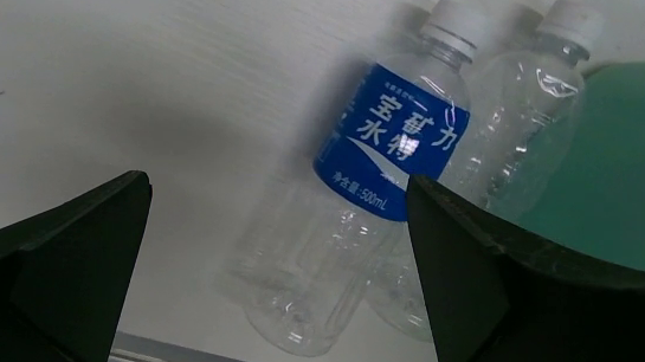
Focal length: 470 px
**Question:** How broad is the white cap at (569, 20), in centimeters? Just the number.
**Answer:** 2

